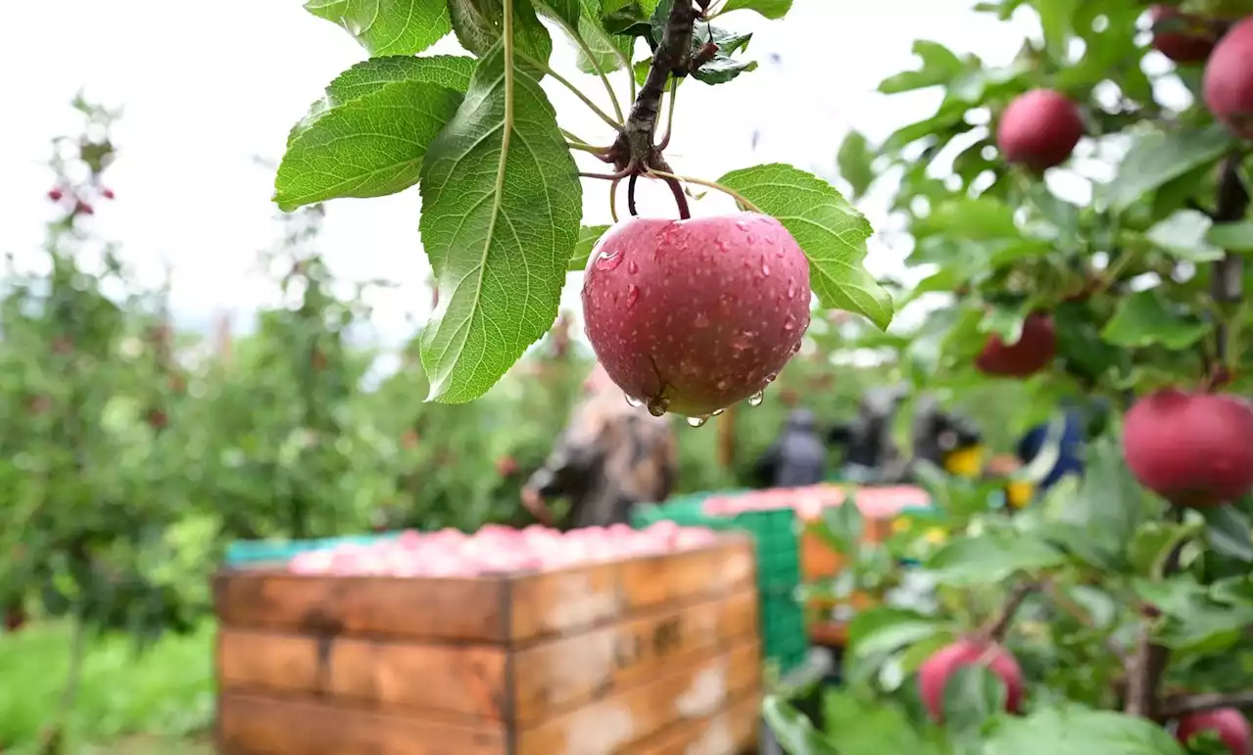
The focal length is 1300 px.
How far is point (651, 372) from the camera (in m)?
1.330
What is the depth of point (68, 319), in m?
4.482
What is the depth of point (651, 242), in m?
1.329
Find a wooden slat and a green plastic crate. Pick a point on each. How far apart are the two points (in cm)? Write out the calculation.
Wooden slat: at (367, 673), depth ≈ 310.1 cm
Green plastic crate: at (769, 570), depth ≈ 451.6 cm
Difference across the image ≈ 111.3 cm
Depth difference = 451.6 - 310.1 = 141.5 cm
Total distance = sqrt(difference across the image^2 + depth difference^2) = sqrt(111.3^2 + 141.5^2) = 180.0 cm
